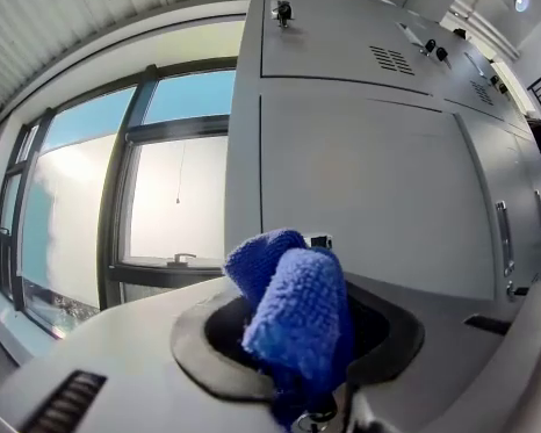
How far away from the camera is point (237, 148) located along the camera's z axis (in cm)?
15.1

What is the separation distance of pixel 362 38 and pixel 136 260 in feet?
4.163

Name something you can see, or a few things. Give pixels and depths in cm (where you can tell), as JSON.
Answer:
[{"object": "plain door", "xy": [362, 182], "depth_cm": 14.3}, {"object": "cloth", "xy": [298, 316]}]

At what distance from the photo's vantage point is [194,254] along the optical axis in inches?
33.89

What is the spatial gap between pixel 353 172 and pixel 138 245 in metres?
1.134

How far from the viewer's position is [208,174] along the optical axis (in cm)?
89.4

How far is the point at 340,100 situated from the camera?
0.157 metres

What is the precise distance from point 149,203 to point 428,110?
1179mm

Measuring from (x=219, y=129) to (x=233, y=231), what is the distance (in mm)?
952

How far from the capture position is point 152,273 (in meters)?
0.837

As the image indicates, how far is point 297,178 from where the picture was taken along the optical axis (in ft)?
0.477

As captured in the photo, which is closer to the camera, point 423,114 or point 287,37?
point 423,114

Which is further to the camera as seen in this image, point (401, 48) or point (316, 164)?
point (401, 48)

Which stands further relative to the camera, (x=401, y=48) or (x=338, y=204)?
(x=401, y=48)

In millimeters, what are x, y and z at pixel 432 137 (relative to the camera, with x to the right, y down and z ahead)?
(200, -92, 148)

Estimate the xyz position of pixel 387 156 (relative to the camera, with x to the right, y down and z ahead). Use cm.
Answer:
(11.8, -5.9, 14.6)

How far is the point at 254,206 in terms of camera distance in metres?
0.143

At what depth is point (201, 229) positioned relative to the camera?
86.5 cm
